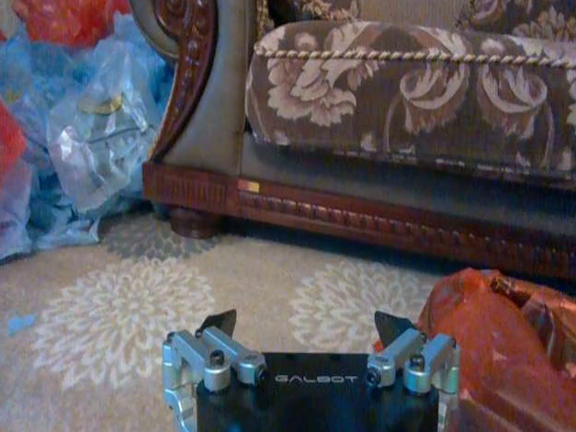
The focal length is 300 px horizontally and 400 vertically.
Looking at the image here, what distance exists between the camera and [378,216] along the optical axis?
0.770m

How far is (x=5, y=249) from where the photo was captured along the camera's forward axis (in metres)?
0.676

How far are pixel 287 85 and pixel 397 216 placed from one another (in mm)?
373

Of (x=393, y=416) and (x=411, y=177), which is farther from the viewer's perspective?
(x=411, y=177)

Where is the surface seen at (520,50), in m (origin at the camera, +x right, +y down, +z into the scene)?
(0.476, -0.255, 0.604)

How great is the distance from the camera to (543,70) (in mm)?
589

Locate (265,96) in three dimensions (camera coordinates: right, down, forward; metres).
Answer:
(-0.048, -0.196, 0.658)

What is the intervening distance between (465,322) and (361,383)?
131mm

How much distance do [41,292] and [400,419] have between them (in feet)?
2.518

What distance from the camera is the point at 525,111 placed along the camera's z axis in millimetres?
597

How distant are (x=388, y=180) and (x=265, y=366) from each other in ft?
2.239

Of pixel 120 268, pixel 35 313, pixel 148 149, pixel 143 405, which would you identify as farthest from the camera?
pixel 148 149

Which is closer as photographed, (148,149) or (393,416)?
(393,416)

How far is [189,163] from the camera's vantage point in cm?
80.3

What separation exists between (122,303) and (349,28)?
0.657m

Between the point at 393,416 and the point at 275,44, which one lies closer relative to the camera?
the point at 393,416

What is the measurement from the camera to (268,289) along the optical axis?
0.729 m

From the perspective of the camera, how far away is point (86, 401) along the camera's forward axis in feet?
1.492

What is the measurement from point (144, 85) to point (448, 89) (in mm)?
816

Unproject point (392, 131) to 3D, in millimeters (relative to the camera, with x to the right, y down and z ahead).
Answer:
(223, -134, 633)

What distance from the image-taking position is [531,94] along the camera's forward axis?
59.3cm

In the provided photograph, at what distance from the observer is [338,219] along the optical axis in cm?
78.1

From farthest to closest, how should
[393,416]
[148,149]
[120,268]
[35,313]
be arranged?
[148,149]
[120,268]
[35,313]
[393,416]
